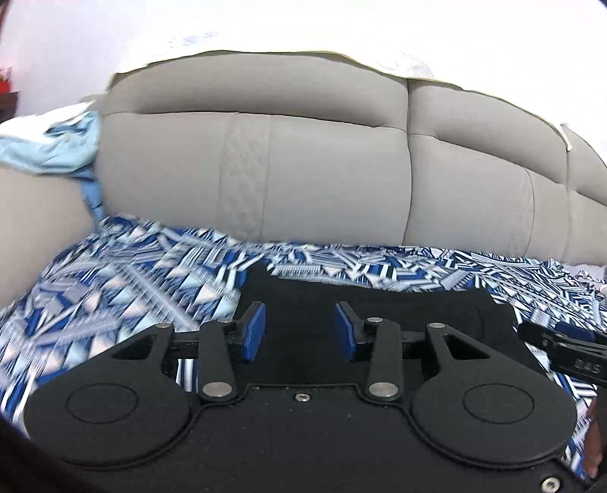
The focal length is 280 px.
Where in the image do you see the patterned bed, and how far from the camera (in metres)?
[114,288], 0.295 metres

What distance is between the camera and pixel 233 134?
47.6cm

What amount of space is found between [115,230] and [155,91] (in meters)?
0.290

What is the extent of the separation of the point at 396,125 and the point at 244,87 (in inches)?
12.75

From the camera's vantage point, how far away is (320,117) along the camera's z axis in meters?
0.522

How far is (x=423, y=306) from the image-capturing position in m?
0.302

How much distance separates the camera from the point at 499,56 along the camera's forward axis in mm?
541

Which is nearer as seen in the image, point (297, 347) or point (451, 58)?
point (297, 347)

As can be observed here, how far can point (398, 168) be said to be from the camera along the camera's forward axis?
1.765 feet

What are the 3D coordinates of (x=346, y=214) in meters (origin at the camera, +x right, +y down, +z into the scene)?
(0.079, -0.047, 0.524)

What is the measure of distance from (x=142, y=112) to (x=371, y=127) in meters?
0.484

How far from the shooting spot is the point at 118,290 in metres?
0.295

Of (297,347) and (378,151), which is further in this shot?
(378,151)

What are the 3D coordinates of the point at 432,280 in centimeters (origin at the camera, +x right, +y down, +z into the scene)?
(20.2, 6.4, 40.9)

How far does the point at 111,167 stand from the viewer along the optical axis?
46.6cm

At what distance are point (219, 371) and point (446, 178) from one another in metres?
0.606

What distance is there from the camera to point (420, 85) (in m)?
0.541

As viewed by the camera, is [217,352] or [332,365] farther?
[332,365]
